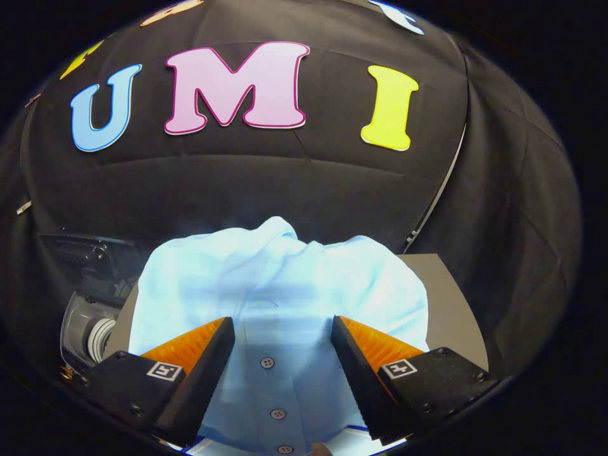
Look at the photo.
Q1. Depth estimate for the spot at (201, 131), please. Tell me briefly.
A1. 381 mm, roughly.

Q2. What's the camera depth reading for the spot at (234, 140)? Tell me briefly.
A2. About 411 mm from the camera.

Q3. What is the depth value of the spot at (377, 120)? Tell me briefly.
A3. Roughly 419 mm from the viewpoint.

Q4. From the camera, how far is the spot at (265, 196)? Tell me briefly.
A4. Approximately 506 mm.

Q5. Identify whichever of the spot at (300, 126) and the spot at (268, 198) lies farther from the camera. Tell me briefly.
A5. I'd go with the spot at (268, 198).

Q6. Under 190 mm from the camera, the spot at (167, 164)?
A6. No.

Q7. How far from the spot at (234, 140) is the spot at (268, 198)? Tell me briefly.
A7. Roughly 190 mm in a straight line.

Q8. What's the length of the vector from the spot at (377, 120) to the spot at (201, 131)? Tell me briefly.
A8. Somewhere around 428 mm.

